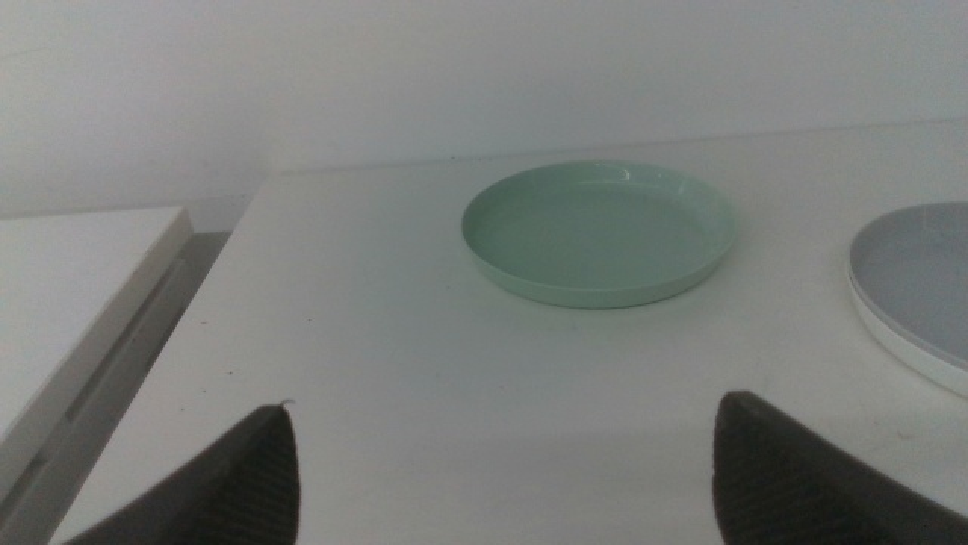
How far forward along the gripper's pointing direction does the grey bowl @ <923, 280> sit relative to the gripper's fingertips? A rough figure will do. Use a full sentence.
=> Along the gripper's pointing direction, the grey bowl @ <923, 280> lies ahead of the fingertips by 26 centimetres.
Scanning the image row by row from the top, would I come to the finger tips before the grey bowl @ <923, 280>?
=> No.
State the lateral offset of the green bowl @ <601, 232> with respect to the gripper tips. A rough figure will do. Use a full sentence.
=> For the fingers to line up with the green bowl @ <601, 232>, the hand should shift 8 centimetres to the right.
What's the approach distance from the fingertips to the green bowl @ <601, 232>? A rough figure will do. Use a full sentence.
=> The axial distance from the jaws to the green bowl @ <601, 232> is 36 centimetres.
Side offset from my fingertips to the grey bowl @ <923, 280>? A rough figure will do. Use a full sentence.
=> The left/right displacement of the grey bowl @ <923, 280> relative to the tool tip is 25 centimetres to the right.
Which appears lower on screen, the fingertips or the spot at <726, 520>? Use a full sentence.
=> In the picture, the spot at <726, 520> appears lower than the fingertips.
